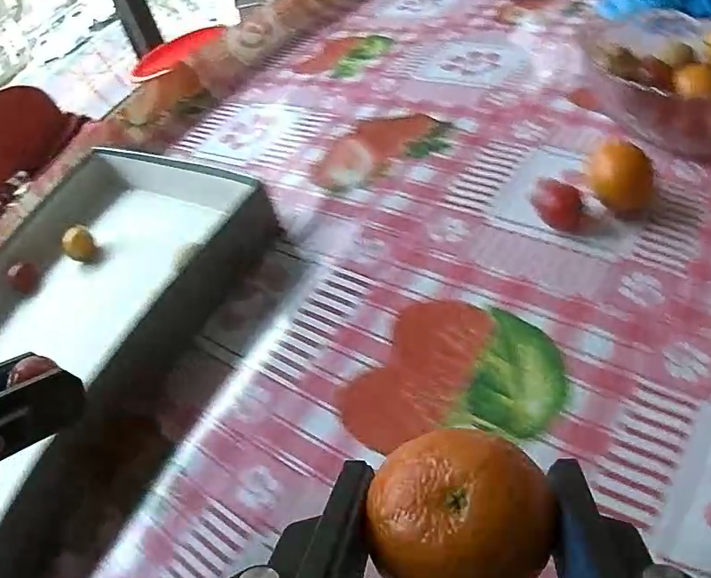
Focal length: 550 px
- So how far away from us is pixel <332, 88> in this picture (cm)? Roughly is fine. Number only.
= 42
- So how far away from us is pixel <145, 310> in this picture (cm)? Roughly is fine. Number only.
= 25
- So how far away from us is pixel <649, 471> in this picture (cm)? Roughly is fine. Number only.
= 16
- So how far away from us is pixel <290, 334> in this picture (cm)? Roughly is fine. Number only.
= 25
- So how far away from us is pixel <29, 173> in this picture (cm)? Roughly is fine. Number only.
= 124
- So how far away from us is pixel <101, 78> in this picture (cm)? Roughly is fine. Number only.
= 181
